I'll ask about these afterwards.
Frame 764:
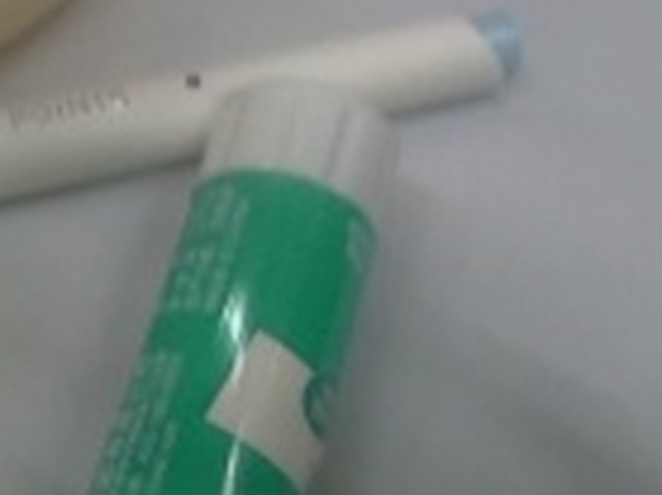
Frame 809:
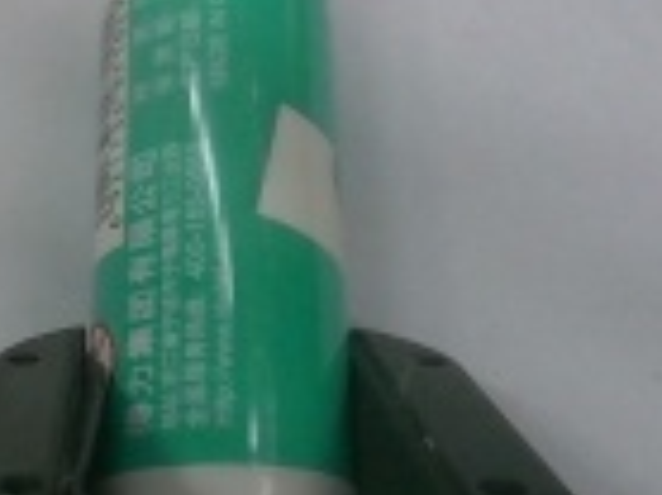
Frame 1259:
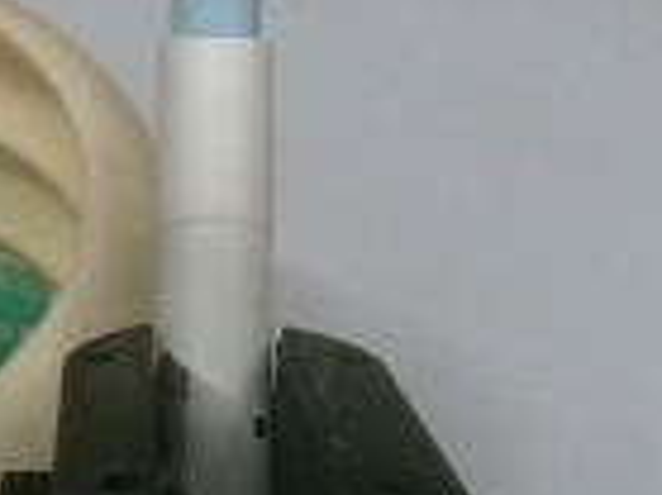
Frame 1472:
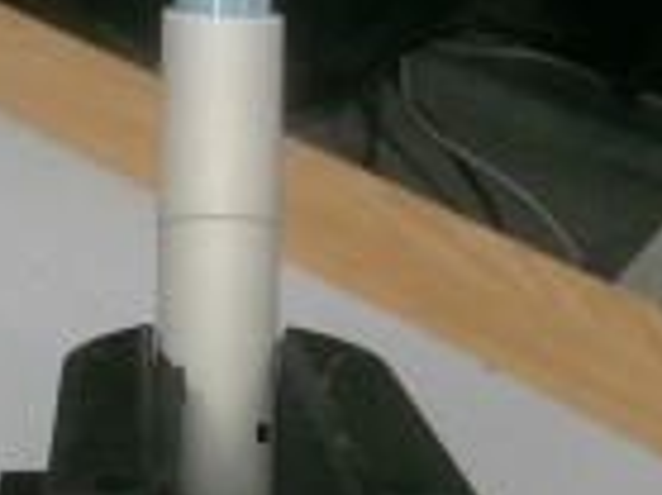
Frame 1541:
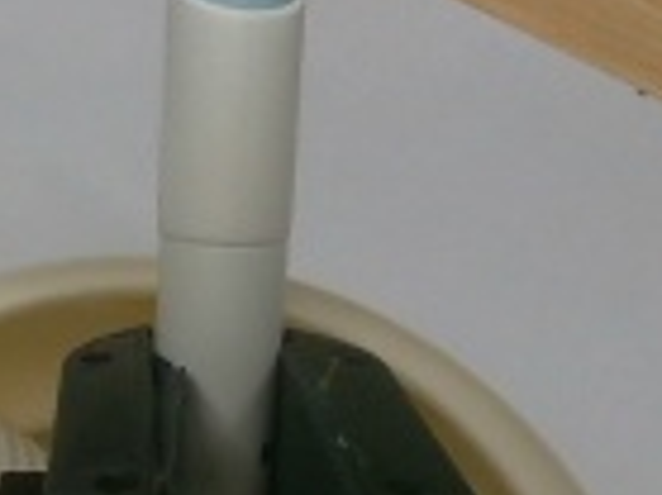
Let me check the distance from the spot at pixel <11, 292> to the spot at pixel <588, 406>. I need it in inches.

Roughly 6.1 in.

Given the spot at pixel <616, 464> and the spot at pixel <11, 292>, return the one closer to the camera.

The spot at pixel <11, 292> is nearer.

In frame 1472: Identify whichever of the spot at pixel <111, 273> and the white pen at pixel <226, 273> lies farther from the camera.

The spot at pixel <111, 273> is the farther one.

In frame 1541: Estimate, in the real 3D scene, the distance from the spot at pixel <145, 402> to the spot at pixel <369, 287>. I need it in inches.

About 6.4 in apart.

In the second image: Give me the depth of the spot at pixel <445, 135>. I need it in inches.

5.2 in, roughly.

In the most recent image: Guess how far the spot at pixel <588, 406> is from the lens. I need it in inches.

Approximately 9.2 in.

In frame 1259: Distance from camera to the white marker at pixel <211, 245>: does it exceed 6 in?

no

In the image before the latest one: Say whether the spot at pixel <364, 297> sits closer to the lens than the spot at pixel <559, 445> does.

no

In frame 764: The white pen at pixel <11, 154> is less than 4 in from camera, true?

no

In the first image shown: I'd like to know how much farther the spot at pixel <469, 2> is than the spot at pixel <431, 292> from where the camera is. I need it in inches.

Around 1.0 in, I think.

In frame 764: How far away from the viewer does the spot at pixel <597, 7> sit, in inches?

It's about 7.1 in away.

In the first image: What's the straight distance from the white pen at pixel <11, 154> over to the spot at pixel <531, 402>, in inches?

Around 3.1 in, point to point.

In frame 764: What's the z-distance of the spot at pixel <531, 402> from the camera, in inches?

Somewhere near 5.8 in.

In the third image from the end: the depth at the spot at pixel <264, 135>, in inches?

I'd estimate 4.0 in.

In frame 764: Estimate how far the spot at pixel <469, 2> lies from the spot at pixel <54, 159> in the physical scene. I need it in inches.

Just about 2.9 in.

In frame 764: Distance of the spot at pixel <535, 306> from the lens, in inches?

Approximately 6.1 in.

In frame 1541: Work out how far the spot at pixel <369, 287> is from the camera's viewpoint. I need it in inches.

Maybe 9.7 in.

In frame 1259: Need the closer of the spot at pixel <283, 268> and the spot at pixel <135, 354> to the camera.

It's the spot at pixel <135, 354>.

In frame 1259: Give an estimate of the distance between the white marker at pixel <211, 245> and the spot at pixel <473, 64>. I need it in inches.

Approximately 8.2 in.

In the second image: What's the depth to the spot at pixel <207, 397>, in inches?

The camera is 3.3 in from the spot at pixel <207, 397>.

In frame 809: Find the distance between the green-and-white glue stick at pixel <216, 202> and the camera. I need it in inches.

Depth: 3.5 in.

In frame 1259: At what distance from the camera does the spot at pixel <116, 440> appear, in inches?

3.1 in.

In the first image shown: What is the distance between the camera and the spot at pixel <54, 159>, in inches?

The spot at pixel <54, 159> sits about 5.6 in away.

